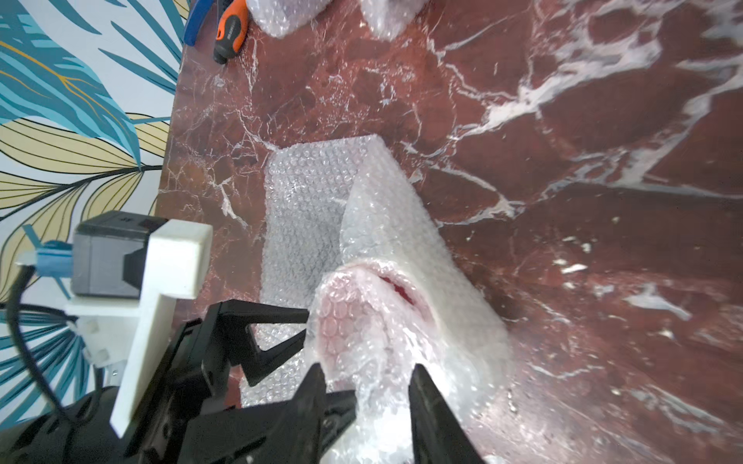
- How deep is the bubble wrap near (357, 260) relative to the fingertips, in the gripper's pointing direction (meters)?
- 0.068 meters.
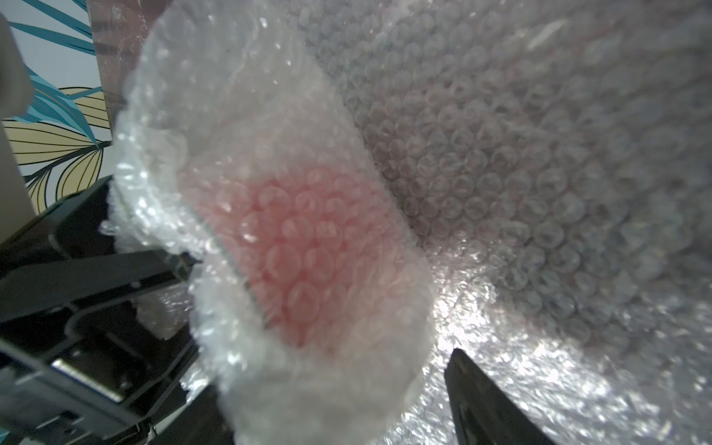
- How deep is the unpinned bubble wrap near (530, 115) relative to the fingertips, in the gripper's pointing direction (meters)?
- 0.041 meters.
